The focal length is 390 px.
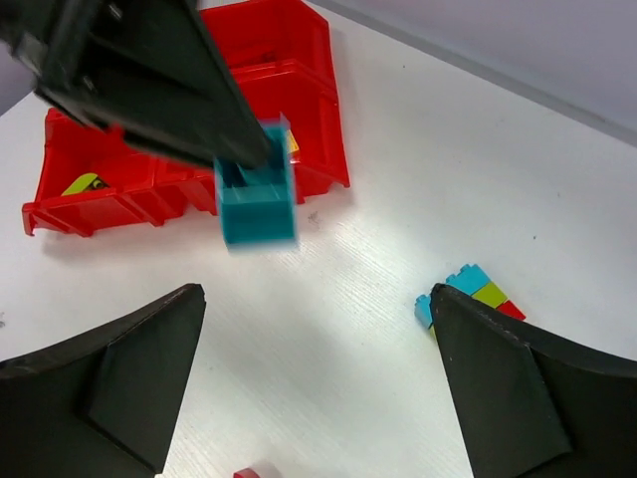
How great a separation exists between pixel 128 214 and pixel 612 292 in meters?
0.468

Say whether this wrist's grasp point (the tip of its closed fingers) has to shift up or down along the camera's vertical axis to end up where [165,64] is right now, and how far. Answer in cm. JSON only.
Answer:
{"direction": "up", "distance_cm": 9.0}

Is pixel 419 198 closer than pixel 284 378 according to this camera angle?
No

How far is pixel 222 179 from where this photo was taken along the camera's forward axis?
0.168m

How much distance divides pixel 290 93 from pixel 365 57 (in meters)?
0.141

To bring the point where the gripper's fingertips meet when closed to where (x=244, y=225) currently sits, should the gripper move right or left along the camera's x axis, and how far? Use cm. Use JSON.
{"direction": "left", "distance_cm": 3.1}

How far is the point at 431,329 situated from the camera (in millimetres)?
334

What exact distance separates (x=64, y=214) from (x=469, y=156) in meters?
0.424

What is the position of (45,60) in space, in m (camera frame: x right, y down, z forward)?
(-0.096, -0.063, 0.137)

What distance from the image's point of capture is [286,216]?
0.171 m

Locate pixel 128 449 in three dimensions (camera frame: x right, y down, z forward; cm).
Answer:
(-4.5, 5.1, 9.4)

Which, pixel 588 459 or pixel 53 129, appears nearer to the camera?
pixel 588 459

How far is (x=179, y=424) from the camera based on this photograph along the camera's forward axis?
1.135ft

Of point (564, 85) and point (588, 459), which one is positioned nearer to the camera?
point (588, 459)

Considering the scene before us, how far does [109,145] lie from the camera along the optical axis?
1.524ft

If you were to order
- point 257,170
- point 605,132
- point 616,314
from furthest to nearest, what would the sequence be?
point 605,132 > point 616,314 > point 257,170

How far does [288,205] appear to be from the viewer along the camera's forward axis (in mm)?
168

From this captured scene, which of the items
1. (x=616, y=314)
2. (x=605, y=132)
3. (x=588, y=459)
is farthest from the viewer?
(x=605, y=132)

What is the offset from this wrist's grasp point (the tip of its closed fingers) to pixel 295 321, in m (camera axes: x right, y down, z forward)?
(-0.019, 0.058, 0.220)

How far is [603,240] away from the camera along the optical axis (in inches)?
13.98

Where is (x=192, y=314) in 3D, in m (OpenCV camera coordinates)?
(-0.044, 0.027, 0.140)

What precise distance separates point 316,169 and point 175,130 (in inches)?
8.34

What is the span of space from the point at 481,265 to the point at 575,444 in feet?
1.041

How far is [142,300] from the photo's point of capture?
0.402m

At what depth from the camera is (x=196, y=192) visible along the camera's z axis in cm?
38.3

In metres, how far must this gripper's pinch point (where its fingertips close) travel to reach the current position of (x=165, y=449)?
0.070

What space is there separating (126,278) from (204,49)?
1.055 ft
